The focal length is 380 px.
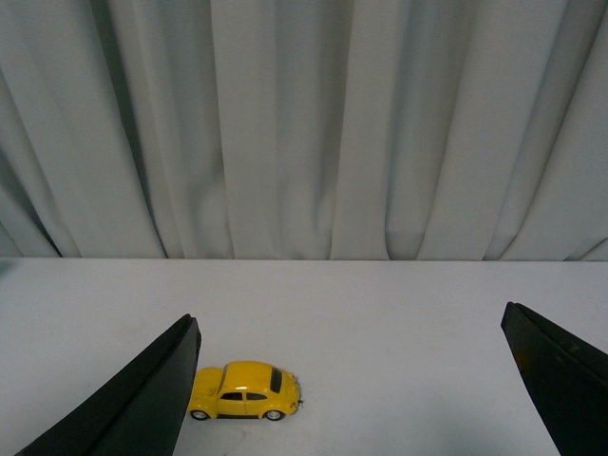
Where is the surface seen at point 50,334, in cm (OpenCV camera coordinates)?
(-29.8, 12.0, 44.0)

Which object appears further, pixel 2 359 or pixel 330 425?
pixel 2 359

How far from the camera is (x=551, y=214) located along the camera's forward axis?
0.485 m

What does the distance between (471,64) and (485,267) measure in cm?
28.9

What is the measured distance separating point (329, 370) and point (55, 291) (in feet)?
1.271

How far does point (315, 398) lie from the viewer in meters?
0.366

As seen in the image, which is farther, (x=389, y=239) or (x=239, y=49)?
(x=389, y=239)

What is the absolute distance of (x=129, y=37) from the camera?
402 mm

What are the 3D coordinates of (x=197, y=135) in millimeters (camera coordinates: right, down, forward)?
(-127, -116, 448)

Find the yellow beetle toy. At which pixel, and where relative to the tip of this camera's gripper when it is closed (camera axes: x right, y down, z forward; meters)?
(244, 391), offset (-0.061, 0.119, 0.234)

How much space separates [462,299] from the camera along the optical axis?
483 millimetres

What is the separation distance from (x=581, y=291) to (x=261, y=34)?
50.5 cm

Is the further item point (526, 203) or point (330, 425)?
point (526, 203)

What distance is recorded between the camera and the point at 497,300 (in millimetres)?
480

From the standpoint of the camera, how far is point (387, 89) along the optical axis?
382 millimetres

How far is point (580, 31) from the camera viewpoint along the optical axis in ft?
1.229

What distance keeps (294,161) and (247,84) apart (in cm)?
10.5

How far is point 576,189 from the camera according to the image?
45.9cm

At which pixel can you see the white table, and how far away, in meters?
[437, 314], 0.460 meters
